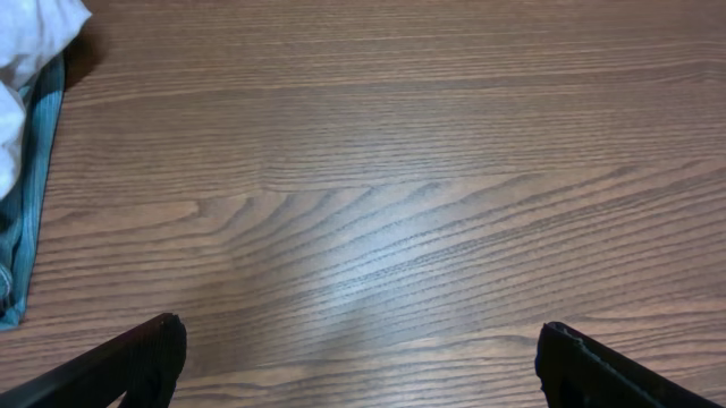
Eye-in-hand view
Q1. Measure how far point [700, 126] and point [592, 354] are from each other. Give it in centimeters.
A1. About 40.3 centimeters.

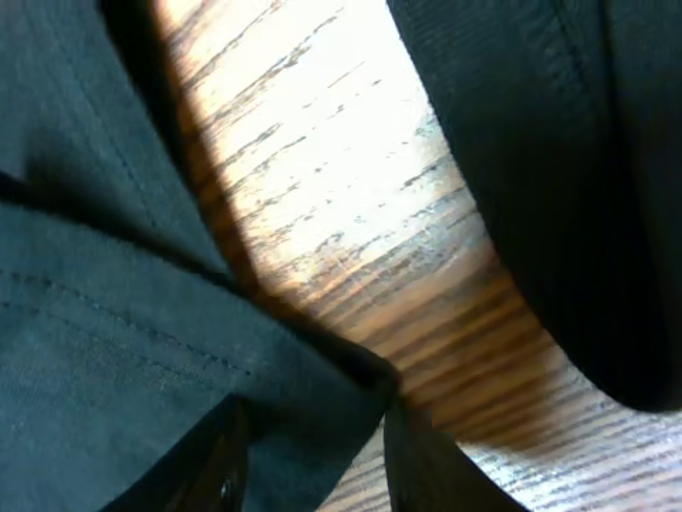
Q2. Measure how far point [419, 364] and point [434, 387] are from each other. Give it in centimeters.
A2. About 0.6 centimeters.

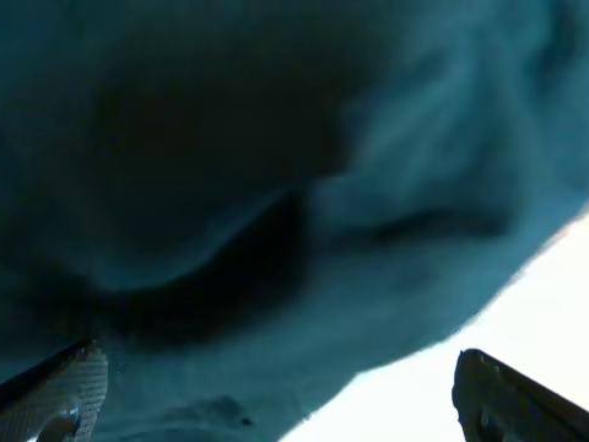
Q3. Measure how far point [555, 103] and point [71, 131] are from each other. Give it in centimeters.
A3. About 14.9 centimeters.

